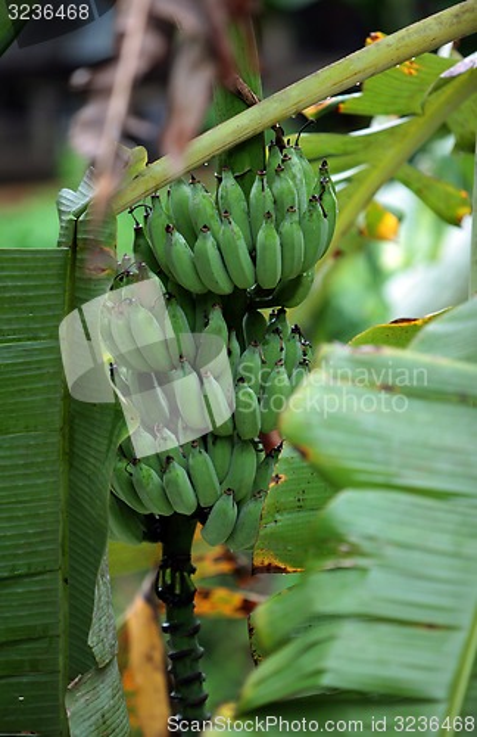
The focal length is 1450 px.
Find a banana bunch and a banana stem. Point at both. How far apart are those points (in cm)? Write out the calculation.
Banana bunch: pixel (243, 232), depth ≈ 209.5 cm
Banana stem: pixel (181, 622), depth ≈ 222.1 cm
Gap across the image ≈ 59.4 cm
Depth gap = 222.1 - 209.5 = 12.6 cm
Total distance = sqrt(gap across the image^2 + depth gap^2) = sqrt(59.4^2 + 12.6^2) = 60.7 cm
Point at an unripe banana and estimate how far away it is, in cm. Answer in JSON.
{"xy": [234, 204], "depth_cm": 208.2}
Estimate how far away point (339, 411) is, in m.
1.672
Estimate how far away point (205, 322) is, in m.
2.106
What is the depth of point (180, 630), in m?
2.218
